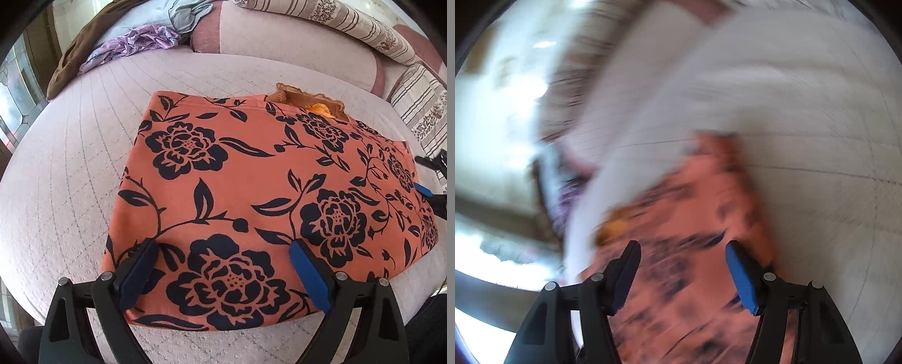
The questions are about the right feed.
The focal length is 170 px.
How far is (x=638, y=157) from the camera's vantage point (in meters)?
0.36

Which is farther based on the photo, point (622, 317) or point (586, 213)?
point (586, 213)

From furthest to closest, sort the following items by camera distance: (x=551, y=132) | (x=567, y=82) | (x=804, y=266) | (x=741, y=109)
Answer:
(x=551, y=132)
(x=567, y=82)
(x=741, y=109)
(x=804, y=266)

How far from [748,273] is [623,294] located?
0.07m

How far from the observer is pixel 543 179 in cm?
78.9

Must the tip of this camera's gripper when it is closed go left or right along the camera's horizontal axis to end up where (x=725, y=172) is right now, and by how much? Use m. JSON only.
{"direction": "right", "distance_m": 0.038}

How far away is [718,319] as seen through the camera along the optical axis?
0.11 m

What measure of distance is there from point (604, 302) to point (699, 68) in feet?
1.22

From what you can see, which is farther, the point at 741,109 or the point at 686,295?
the point at 741,109

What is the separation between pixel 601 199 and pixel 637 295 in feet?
1.21

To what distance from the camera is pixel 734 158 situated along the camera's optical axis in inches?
6.39

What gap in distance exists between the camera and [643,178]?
12.36 inches

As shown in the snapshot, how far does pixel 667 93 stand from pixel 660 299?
0.39 meters

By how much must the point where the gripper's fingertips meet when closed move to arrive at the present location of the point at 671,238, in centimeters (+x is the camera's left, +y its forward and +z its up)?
(1.0, 4.9, -1.1)

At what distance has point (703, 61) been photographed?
0.28m

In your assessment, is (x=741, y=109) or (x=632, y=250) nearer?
(x=632, y=250)

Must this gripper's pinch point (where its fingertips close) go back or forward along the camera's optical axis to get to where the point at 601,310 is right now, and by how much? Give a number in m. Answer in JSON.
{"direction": "back", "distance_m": 0.075}

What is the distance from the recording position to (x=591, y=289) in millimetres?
65

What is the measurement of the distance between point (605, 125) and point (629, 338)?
24.91 inches

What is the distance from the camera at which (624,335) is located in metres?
0.20

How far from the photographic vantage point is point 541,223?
83.9 cm

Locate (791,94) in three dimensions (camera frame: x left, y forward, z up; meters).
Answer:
(-0.119, 0.134, 0.106)

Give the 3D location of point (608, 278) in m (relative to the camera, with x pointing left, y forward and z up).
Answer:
(0.038, 0.079, -0.045)

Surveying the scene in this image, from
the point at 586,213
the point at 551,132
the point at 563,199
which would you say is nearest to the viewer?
the point at 551,132

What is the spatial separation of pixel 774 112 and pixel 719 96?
0.323ft

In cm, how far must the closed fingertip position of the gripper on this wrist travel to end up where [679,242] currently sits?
4.2

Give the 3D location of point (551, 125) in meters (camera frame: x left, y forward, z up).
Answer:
(0.460, 0.456, 0.242)
